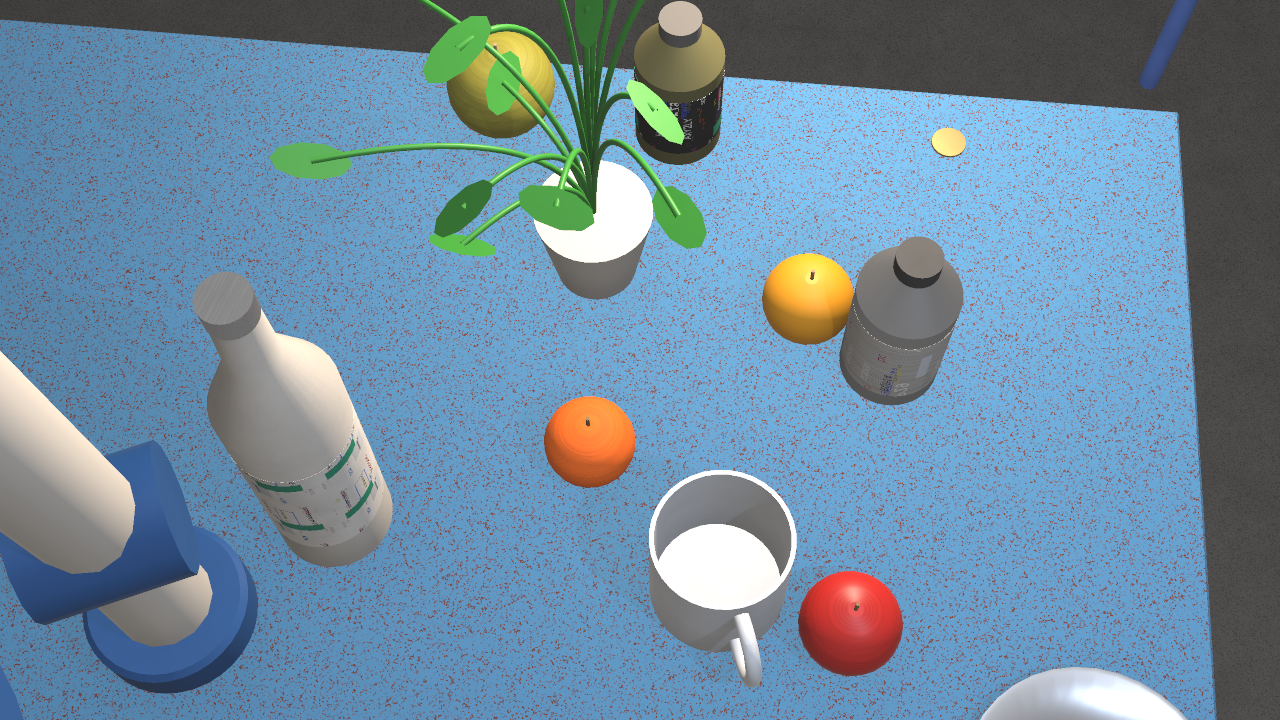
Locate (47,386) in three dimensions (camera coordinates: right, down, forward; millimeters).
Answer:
(-415, 19, 1071)

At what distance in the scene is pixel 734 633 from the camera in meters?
0.947

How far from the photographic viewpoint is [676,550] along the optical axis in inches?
39.73

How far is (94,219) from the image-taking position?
3.712 ft

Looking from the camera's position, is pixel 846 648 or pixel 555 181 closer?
pixel 846 648

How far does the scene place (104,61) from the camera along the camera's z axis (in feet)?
3.924

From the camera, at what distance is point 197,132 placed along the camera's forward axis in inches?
45.88

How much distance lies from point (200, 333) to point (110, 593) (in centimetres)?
29.5

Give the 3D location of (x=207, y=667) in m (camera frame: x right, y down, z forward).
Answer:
(-0.270, 0.192, 0.952)

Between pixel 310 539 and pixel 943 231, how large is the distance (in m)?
0.503

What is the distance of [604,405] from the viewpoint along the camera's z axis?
3.296 ft

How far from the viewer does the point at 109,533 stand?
2.604 ft

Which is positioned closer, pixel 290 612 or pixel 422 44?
pixel 290 612

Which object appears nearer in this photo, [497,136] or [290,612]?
[290,612]

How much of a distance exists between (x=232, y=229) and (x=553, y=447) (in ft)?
1.035

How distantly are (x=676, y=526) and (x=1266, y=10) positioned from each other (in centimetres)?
174.6

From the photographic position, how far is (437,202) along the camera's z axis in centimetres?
113.6

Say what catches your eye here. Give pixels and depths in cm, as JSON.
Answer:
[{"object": "coin", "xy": [948, 142], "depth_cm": 115.3}]
